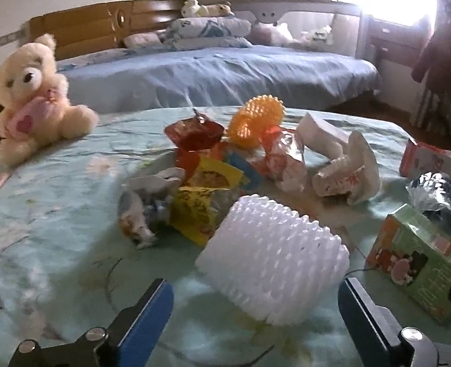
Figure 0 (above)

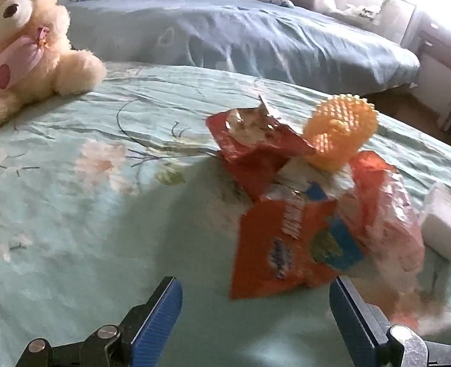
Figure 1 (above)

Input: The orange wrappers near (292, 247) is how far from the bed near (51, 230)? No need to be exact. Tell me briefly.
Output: They're about 16 centimetres apart.
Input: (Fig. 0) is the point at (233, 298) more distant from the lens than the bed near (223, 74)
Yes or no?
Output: No
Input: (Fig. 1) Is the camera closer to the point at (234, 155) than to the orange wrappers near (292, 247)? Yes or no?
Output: No
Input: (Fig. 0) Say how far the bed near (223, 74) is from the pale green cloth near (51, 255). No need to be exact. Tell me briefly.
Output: I get 61 centimetres.
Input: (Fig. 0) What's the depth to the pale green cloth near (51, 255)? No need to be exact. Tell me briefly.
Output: I'd say 19 centimetres.
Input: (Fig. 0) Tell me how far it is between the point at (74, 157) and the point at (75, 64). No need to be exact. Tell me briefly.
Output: Straight line: 181 centimetres.
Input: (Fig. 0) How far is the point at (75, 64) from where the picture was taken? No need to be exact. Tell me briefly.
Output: Its depth is about 164 centimetres.
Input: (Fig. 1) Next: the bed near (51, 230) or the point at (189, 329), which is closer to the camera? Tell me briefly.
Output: Closer: the point at (189, 329)
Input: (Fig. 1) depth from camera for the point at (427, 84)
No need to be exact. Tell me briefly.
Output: I'd say 187 centimetres.
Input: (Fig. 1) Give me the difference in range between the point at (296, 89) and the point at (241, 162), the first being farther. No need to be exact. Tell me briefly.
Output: The point at (296, 89) is farther by 19 centimetres.
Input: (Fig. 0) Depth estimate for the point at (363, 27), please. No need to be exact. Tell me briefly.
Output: It's 155 centimetres away.
